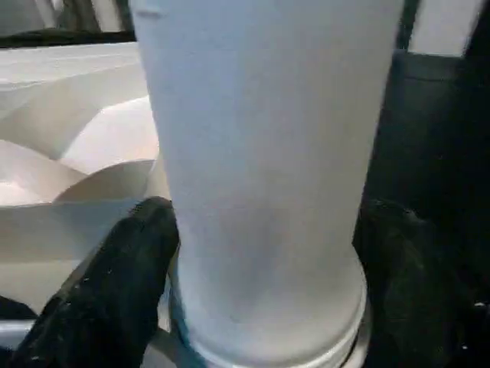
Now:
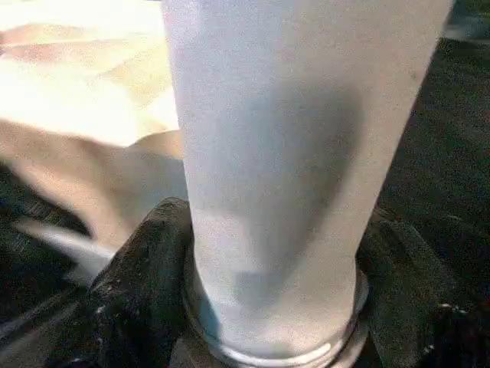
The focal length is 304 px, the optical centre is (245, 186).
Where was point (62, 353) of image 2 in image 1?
on the gripper
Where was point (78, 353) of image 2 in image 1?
on the gripper
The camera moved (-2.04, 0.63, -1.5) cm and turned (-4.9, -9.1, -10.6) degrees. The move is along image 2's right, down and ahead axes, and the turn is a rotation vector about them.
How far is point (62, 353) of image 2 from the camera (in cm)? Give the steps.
Same point in image 1: it moves with the camera, so can't triangulate
Depth ≈ 5.3 cm
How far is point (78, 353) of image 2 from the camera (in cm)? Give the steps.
Same point in image 1: it moves with the camera, so can't triangulate
Depth ≈ 5.3 cm
